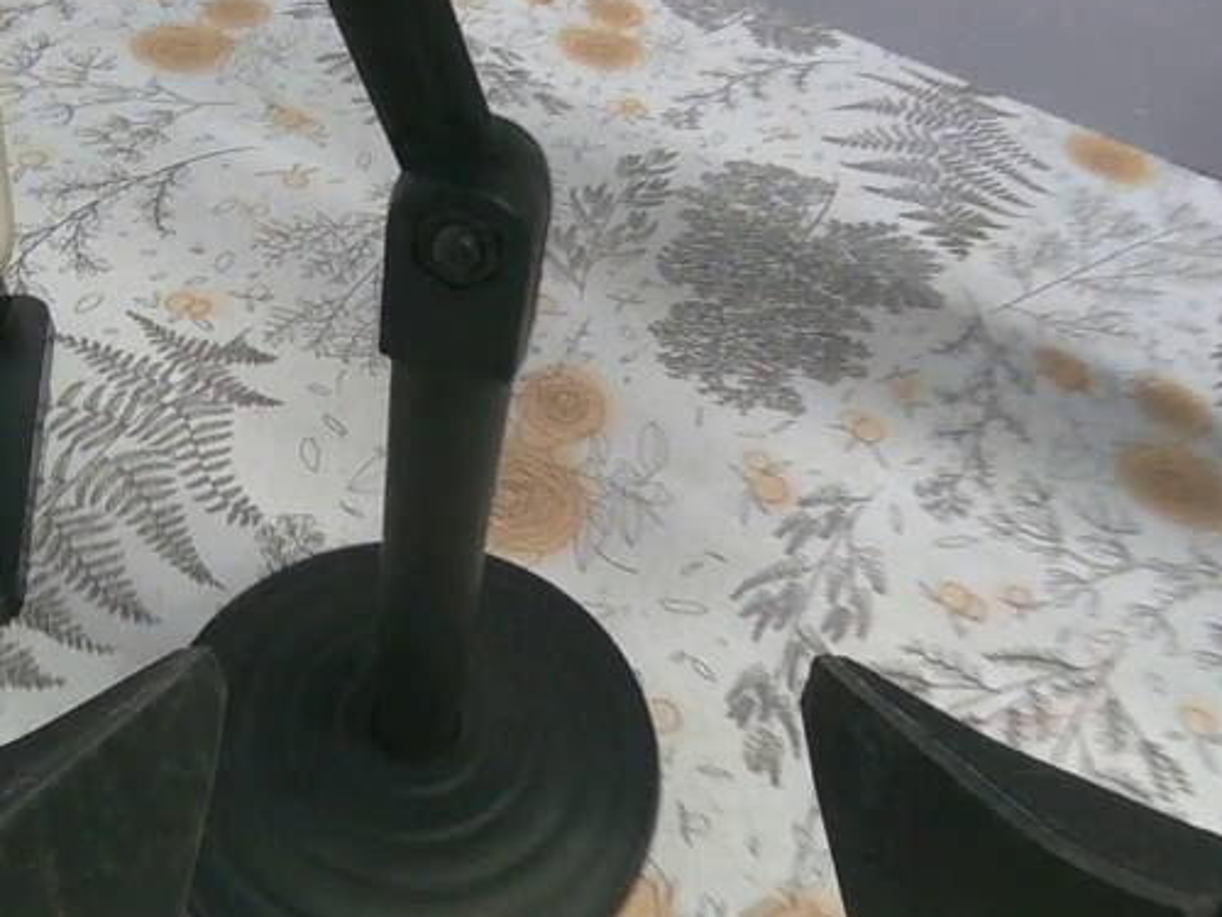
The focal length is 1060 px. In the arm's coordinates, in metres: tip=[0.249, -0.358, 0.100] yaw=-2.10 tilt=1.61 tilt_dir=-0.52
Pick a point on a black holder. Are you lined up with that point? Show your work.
Black holder: pixel (431, 827)
Where the gripper would land if lowered vertically: (462, 899)
Error right in the picture ~ -0.007 m
Error up in the picture ~ 0.014 m
Picture right, in the arm's axes = (cos(yaw), sin(yaw)) = (cos(-2.10), sin(-2.10)) = (-0.505, -0.863)
Picture up, in the arm's axes = (-sin(yaw), cos(yaw)) = (0.863, -0.505)
Move = error right * picture right + error up * picture up = -0.007 * (-0.505, -0.863) + 0.014 * (0.863, -0.505) = (0.016, -0.001) m
Goal = tip + move = (0.249, -0.358) + (0.016, -0.001) = (0.265, -0.359) m
Length of the move = sqrt(0.016**2 + (-0.001)**2) = 0.016 m
Lined up (within 0.02 m)? 0.016 < 0.02, so yes
